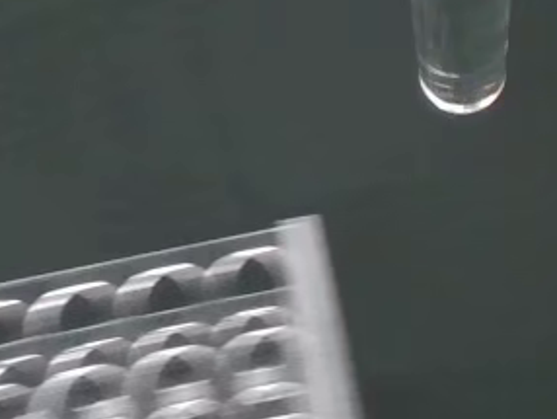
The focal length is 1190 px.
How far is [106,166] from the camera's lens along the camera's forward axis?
1.421ft

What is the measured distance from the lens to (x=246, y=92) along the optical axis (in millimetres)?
451

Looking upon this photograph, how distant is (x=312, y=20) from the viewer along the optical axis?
47.0 centimetres

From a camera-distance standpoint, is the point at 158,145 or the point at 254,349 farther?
the point at 158,145

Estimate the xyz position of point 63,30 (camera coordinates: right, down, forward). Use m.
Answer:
(-0.085, -0.071, 0.468)

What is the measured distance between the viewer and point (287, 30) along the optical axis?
0.47 meters

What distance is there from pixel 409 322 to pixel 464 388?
28 millimetres

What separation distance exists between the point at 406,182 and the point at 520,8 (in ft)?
0.32

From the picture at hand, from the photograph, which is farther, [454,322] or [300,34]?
[300,34]

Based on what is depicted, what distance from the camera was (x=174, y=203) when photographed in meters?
0.42

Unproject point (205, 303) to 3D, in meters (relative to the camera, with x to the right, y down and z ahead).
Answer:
(-0.024, 0.031, 0.400)

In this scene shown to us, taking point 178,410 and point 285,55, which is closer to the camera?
point 178,410

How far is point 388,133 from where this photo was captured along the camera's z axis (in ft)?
1.44

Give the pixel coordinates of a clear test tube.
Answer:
(464, 16)

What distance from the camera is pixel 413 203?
1.390 feet

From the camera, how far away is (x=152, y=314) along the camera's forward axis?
39.6 centimetres

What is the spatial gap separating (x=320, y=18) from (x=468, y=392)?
0.17m

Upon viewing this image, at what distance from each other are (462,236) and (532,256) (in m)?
0.03
